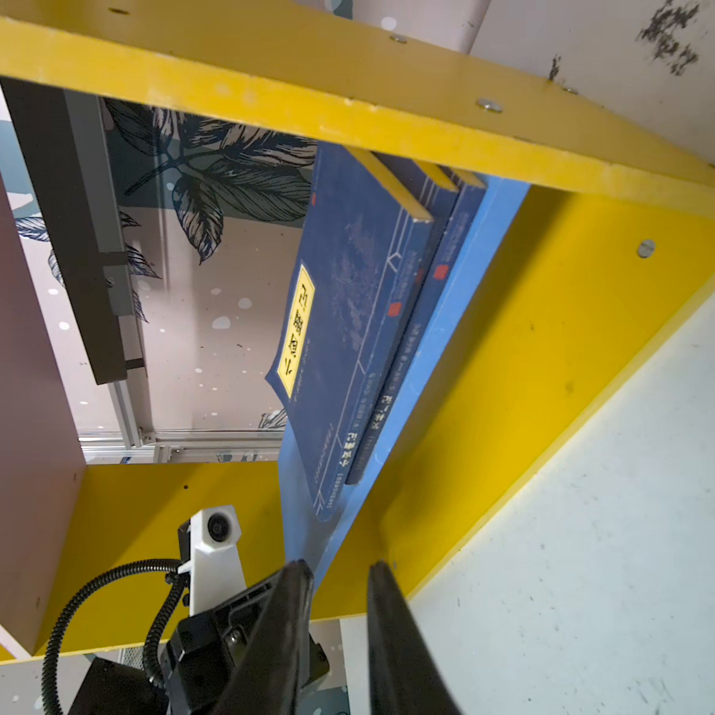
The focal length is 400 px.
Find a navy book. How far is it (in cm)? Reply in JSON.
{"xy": [365, 239], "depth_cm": 18.5}
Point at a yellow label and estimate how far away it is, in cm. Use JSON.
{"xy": [306, 294], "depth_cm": 26.5}
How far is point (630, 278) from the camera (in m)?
0.230
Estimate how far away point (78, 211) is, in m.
0.339
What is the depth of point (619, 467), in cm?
24.4
